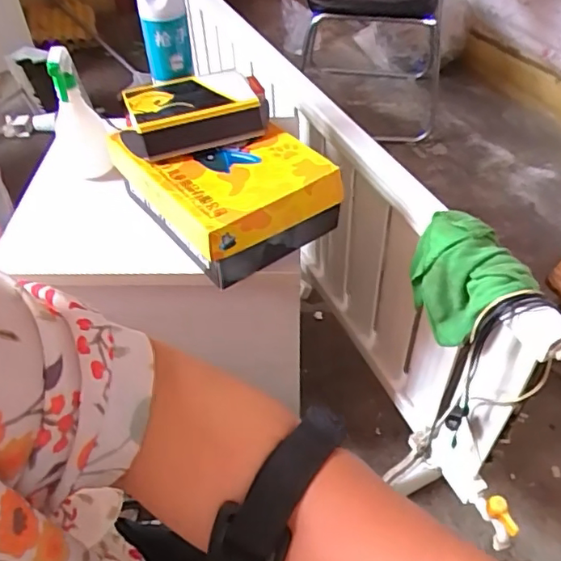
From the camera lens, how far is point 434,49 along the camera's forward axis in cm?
196.7

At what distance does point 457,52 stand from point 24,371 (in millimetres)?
2333

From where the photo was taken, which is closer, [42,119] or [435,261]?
[435,261]

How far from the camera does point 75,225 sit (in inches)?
36.68

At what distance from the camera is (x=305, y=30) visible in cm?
203.8

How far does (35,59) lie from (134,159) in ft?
3.879

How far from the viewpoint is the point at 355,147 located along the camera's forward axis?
86.2cm

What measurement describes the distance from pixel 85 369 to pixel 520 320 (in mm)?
545

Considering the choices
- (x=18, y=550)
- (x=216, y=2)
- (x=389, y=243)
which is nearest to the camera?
(x=18, y=550)

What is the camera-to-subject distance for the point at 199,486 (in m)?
0.262

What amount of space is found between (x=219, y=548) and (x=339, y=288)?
94.4 centimetres

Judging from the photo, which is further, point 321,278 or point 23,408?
point 321,278

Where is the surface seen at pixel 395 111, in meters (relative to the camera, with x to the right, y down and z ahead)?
(0.422, -0.617, 2.049)

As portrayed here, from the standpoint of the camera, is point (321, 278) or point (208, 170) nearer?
point (208, 170)

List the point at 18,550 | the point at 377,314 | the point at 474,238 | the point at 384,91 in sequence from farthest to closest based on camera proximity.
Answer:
the point at 384,91 > the point at 377,314 > the point at 474,238 > the point at 18,550

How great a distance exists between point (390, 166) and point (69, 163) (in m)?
0.490

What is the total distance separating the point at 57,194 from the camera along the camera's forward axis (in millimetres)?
913

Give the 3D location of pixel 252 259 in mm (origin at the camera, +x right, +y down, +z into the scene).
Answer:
(-39, -30, 793)

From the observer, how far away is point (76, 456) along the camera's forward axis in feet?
0.866

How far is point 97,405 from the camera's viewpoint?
0.867 ft

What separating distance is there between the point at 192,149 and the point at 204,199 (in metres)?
0.093

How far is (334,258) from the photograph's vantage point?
1159 millimetres

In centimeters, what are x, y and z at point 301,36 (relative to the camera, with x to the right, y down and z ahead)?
(7.7, -90.8, 208.6)
